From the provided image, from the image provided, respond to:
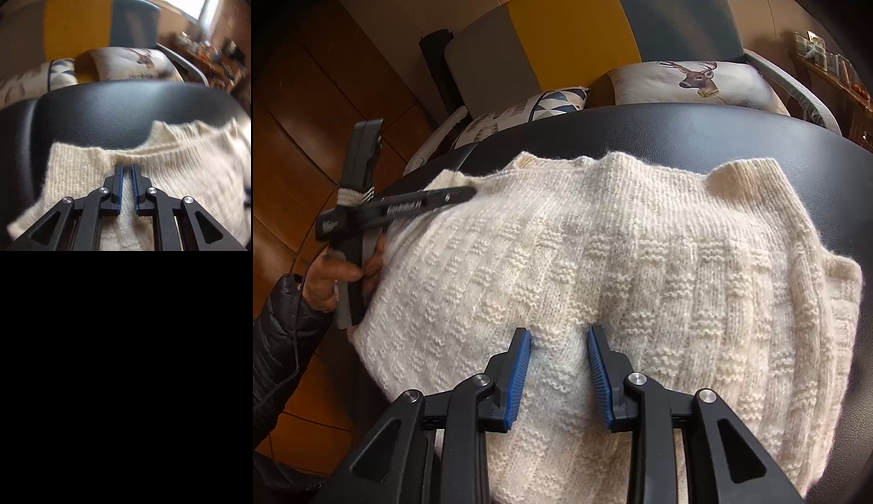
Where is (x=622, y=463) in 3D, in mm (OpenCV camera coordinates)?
(29, 87, 78)

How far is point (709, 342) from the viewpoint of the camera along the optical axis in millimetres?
89

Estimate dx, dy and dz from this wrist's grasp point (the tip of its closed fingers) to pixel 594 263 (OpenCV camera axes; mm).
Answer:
(19, -41, 4)

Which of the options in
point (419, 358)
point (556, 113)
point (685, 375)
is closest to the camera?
point (685, 375)

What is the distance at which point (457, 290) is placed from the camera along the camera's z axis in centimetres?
15.6

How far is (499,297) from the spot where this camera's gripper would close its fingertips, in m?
0.044

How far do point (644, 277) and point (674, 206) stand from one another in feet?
0.189

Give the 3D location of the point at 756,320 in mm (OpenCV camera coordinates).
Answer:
(95, 24, 83)

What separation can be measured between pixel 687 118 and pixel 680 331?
10.69 inches

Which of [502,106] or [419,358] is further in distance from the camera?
[502,106]

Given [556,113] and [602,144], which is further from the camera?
[556,113]

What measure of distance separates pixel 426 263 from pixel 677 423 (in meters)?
0.205

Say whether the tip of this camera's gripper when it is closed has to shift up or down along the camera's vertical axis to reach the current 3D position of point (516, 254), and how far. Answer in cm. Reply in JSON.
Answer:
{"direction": "up", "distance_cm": 4.7}

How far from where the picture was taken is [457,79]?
713 millimetres

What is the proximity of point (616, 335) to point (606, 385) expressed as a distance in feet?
0.121

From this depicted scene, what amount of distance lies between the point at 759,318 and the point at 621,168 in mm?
135

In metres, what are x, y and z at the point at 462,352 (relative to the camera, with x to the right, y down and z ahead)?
(-0.060, 0.051, 0.135)

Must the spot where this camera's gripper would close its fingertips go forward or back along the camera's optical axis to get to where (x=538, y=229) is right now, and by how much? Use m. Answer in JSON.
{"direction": "forward", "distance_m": 0.032}

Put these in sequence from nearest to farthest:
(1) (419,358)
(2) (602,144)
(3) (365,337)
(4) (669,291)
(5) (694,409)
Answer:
(5) (694,409)
(4) (669,291)
(1) (419,358)
(3) (365,337)
(2) (602,144)

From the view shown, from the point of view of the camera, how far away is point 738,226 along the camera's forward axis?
112 millimetres

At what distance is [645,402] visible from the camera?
6.4 centimetres

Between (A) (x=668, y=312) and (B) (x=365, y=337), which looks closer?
(A) (x=668, y=312)

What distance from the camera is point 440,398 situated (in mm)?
68

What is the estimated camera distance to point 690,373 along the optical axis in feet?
0.285

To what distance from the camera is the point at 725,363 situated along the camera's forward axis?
0.264ft

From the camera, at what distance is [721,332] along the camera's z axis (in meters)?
0.088

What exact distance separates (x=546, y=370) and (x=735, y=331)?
0.095 meters
